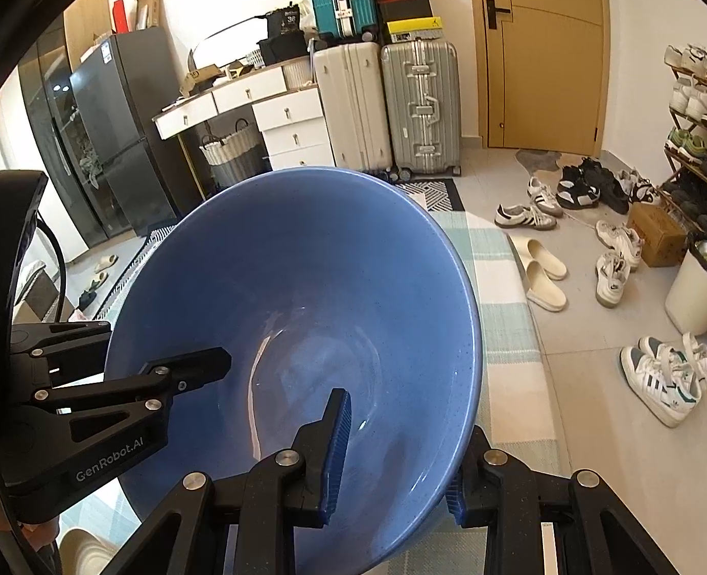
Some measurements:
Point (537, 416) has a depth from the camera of 230 mm.
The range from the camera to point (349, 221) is 157 mm.
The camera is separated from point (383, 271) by 154 mm.
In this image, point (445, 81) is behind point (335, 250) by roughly 1114 mm.
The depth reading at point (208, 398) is 161 mm.
